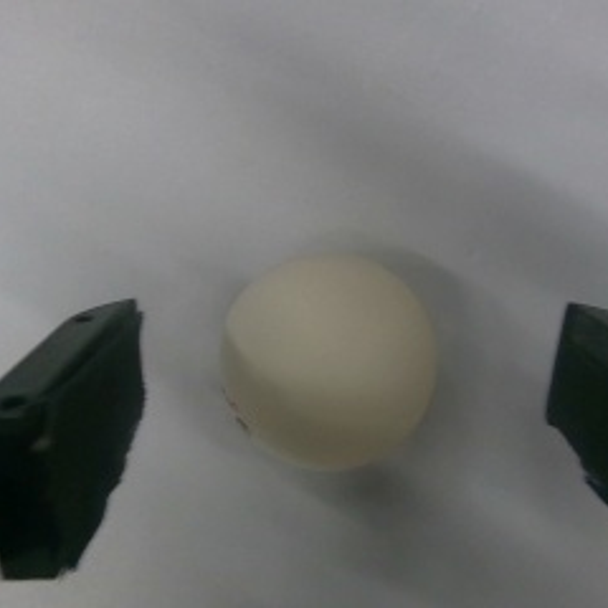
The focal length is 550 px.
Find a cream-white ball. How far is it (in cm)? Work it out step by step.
Pixel: (330, 363)
Opposite edges: (221, 362), (437, 362)
Apparent span = 437 - 221 = 216 px
Physical span ≈ 3.8 cm
Depth = focal length · physical span / apparent span = 550 · 3.8 / 216 = 9.7 cm
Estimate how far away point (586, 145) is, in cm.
12.7
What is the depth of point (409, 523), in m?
0.12
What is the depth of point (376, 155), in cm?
12.8
